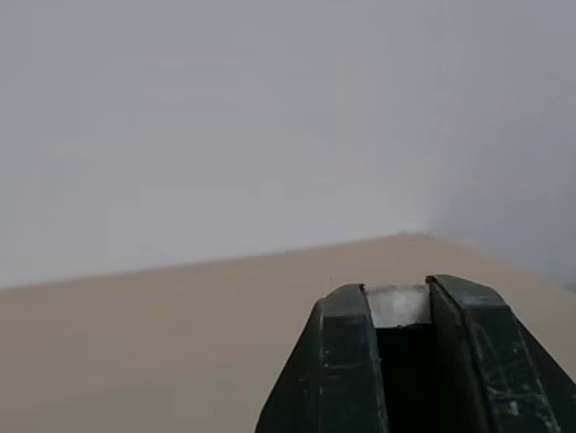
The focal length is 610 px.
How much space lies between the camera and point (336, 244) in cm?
78.2

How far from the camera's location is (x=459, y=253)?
79.1cm

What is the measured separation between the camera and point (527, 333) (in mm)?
72

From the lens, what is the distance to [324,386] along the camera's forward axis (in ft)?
0.218

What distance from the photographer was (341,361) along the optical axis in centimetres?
7.0
